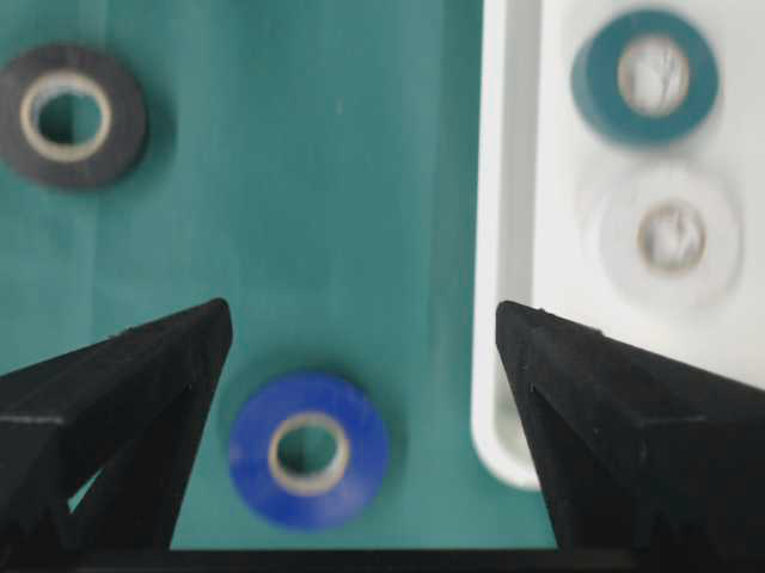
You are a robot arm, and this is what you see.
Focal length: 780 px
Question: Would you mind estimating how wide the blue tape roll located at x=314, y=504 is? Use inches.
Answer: Roughly 2.9 inches

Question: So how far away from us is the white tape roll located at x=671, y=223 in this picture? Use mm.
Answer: Roughly 398 millimeters

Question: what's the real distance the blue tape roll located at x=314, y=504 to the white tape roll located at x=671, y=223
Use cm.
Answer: Roughly 22.8 centimeters

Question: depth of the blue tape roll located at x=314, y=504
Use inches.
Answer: Roughly 14.3 inches

